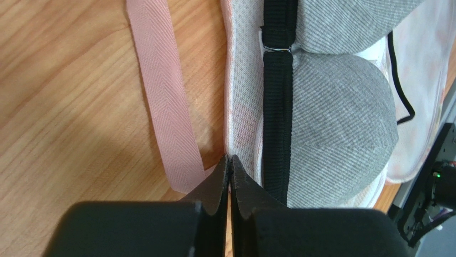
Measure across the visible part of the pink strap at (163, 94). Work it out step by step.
Real size: about 2.1 cm
Edge pixels: (147, 99), (184, 90)
Apparent size = sqrt((184 - 147)^2 + (99 - 90)^2) = 38 px
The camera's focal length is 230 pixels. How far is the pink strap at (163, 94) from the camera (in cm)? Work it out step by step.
Distance from the camera = focal length * real size / apparent size = 230 * 2.1 / 38 = 12.7 cm
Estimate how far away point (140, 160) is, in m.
0.128
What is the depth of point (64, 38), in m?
0.102
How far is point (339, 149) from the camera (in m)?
0.152
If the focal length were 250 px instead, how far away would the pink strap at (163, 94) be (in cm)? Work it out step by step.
Distance from the camera = focal length * real size / apparent size = 250 * 2.1 / 38 = 13.8 cm
